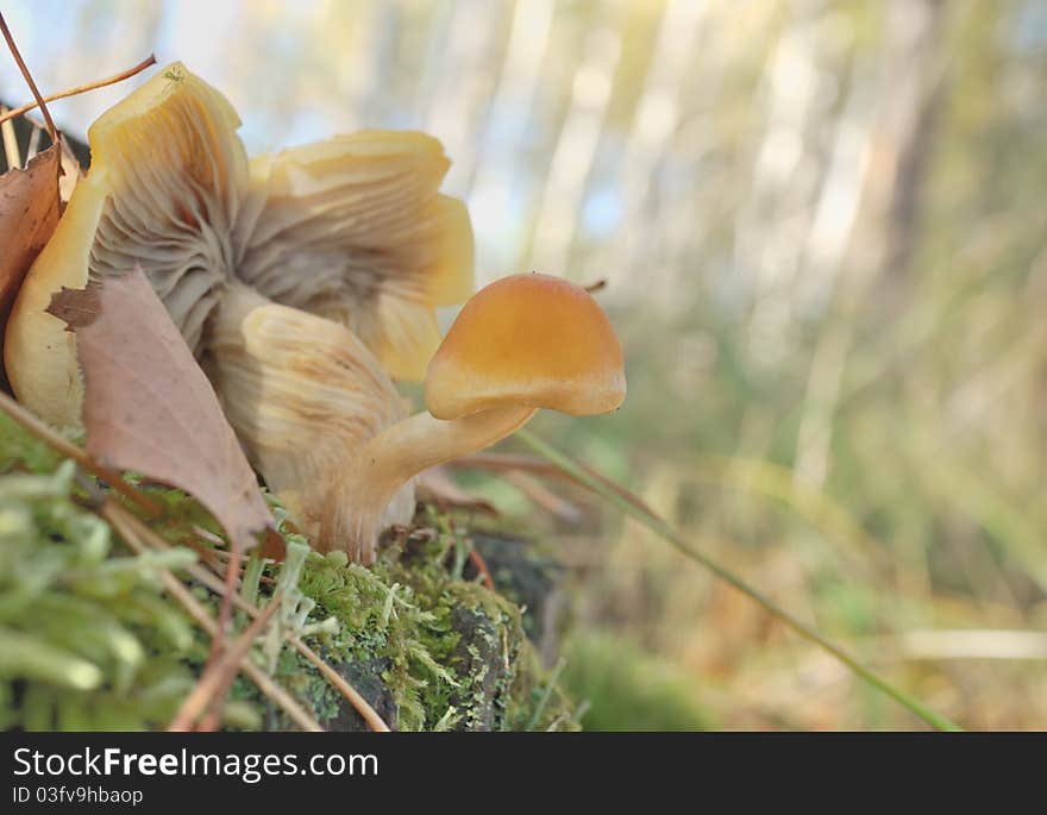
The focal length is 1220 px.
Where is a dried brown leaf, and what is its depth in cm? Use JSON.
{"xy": [156, 401], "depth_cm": 12.2}
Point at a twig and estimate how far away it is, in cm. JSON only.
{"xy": [252, 613], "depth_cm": 12.1}
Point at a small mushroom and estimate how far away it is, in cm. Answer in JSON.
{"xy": [482, 395], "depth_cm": 13.4}
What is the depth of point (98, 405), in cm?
11.8
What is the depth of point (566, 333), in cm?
13.4
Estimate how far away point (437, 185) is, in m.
0.187
